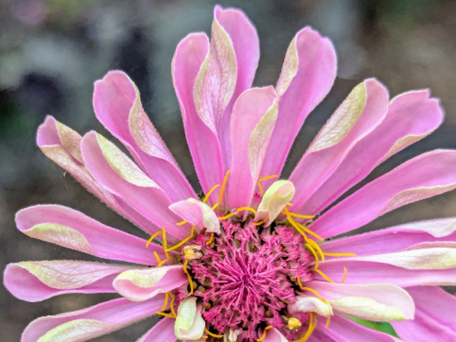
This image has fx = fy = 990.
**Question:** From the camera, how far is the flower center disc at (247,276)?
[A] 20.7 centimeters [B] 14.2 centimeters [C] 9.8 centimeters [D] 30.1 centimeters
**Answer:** [B] 14.2 centimeters

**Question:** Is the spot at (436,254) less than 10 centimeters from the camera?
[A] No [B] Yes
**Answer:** [A] No

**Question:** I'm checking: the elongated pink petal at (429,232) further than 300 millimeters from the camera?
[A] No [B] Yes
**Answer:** [A] No

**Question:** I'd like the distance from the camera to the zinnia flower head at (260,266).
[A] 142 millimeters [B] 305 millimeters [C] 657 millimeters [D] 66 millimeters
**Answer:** [A] 142 millimeters

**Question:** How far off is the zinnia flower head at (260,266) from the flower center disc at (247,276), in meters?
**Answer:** 0.002 meters

